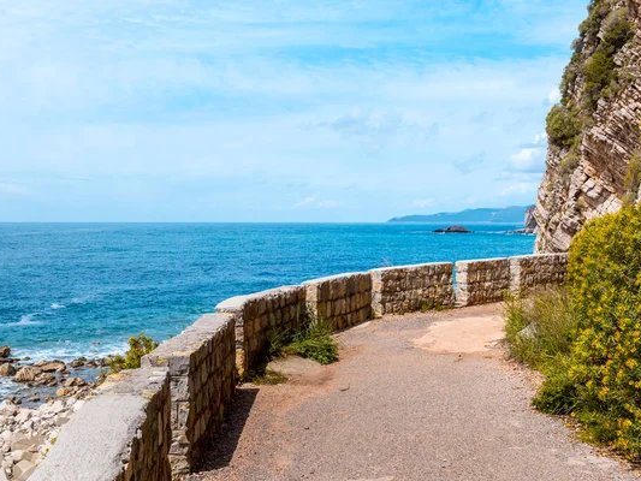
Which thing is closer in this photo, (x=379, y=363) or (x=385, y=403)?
(x=385, y=403)

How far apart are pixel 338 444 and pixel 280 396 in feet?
6.28

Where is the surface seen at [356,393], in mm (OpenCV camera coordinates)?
(501, 2134, 8817)

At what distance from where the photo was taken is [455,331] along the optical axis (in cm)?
1266

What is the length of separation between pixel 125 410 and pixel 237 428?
11.1 feet

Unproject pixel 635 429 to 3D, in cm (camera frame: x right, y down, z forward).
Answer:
(293, 176, 592)

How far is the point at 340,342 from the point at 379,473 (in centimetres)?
594

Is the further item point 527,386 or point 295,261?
point 295,261

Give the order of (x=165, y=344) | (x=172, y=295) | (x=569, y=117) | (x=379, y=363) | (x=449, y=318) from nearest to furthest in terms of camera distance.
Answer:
(x=165, y=344), (x=379, y=363), (x=449, y=318), (x=569, y=117), (x=172, y=295)

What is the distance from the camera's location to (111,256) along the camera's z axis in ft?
260

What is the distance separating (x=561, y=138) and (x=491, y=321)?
16759mm

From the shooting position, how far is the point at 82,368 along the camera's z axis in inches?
863

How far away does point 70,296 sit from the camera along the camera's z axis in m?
43.3

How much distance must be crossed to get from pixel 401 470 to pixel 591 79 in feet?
72.5

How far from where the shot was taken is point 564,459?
6306mm

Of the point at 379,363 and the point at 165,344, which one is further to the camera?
the point at 379,363

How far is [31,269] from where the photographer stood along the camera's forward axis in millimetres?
61666

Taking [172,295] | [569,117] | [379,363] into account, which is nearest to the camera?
[379,363]

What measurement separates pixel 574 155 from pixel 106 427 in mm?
24994

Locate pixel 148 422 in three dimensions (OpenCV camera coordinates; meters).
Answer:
(-1.21, 1.28, 4.45)

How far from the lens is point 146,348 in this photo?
9.18 meters

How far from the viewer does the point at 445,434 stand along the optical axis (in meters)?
7.11

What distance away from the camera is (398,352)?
11161mm
